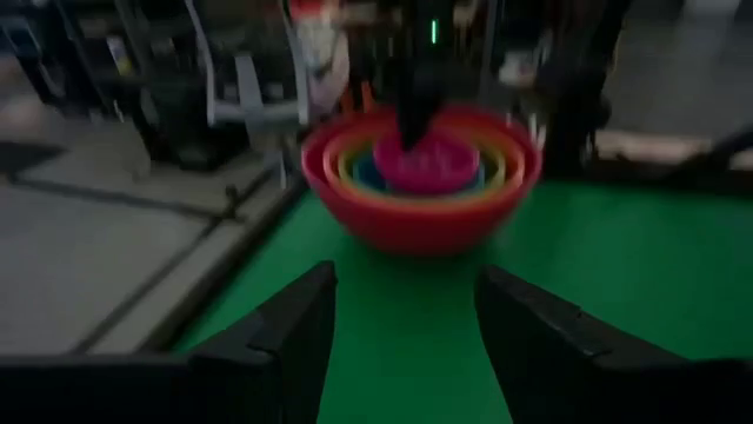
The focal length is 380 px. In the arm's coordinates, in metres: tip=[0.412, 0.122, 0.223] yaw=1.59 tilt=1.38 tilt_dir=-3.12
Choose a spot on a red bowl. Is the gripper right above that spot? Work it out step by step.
Red bowl: at (432, 233)
Going straight down, the gripper lands: below the picture
Error right in the picture: about 0.033 m
Error up in the picture: about 0.211 m
Picture right, in the arm's axes = (cos(yaw), sin(yaw)) = (cos(1.59), sin(1.59)) = (-0.019, 1.000)
Picture up, in the arm's axes = (-sin(yaw), cos(yaw)) = (-1.000, -0.019)
Move = error right * picture right + error up * picture up = 0.033 * (-0.019, 1.000) + 0.211 * (-1.000, -0.019) = (-0.212, 0.029) m
New position = tip + move = (0.412, 0.122) + (-0.212, 0.029) = (0.200, 0.151) m
Distance to move = sqrt((-0.212)^2 + 0.029^2) = 0.214 m
Lined up (within 0.02 m)? 0.214 >= 0.02, so no
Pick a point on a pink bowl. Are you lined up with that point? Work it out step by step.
Pink bowl: at (432, 170)
Going straight down, the gripper lands: below the picture
Error right in the picture: about 0.046 m
Error up in the picture: about 0.322 m
Picture right, in the arm's axes = (cos(yaw), sin(yaw)) = (cos(1.59), sin(1.59)) = (-0.019, 1.000)
Picture up, in the arm's axes = (-sin(yaw), cos(yaw)) = (-1.000, -0.019)
Move = error right * picture right + error up * picture up = 0.046 * (-0.019, 1.000) + 0.322 * (-1.000, -0.019) = (-0.323, 0.040) m
New position = tip + move = (0.412, 0.122) + (-0.323, 0.040) = (0.089, 0.162) m
Distance to move = sqrt((-0.323)^2 + 0.040^2) = 0.325 m
Lined up (within 0.02 m)? 0.325 >= 0.02, so no
